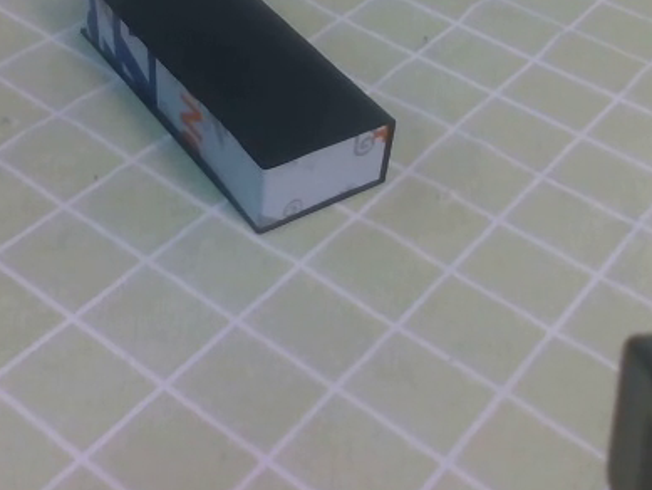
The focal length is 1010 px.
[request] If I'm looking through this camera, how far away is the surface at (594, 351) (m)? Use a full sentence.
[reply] The distance between the lens and the surface at (594, 351) is 0.400 m.
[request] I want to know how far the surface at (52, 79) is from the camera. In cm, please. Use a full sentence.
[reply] Measured from the camera, the surface at (52, 79) is 49.4 cm away.
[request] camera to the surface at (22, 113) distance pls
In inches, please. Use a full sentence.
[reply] The surface at (22, 113) has a depth from the camera of 18.8 in.
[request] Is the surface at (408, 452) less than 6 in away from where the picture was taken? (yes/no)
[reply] no
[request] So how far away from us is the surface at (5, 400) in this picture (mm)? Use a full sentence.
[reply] The surface at (5, 400) lies at roughly 371 mm from the camera.
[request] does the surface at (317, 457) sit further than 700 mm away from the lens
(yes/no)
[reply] no
